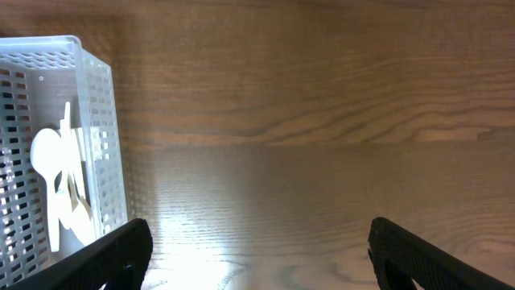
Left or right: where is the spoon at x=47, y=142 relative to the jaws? left
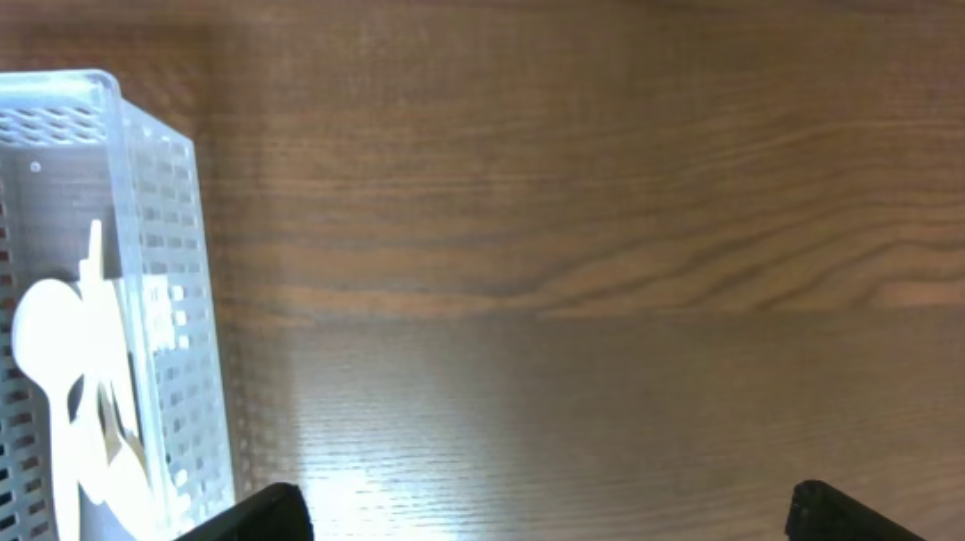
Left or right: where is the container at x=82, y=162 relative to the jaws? left
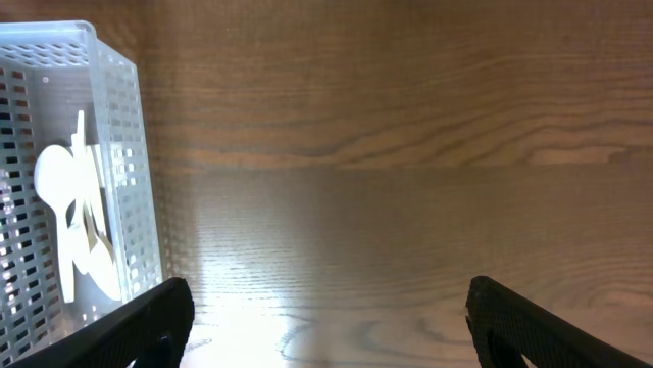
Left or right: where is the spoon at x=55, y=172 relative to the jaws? left
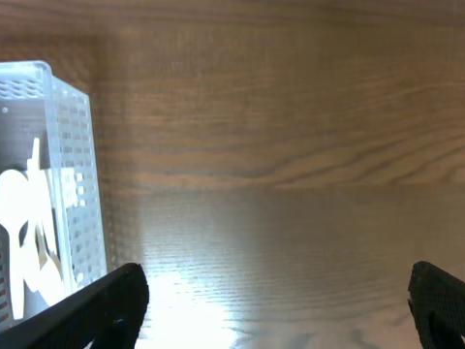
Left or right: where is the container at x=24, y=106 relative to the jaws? left
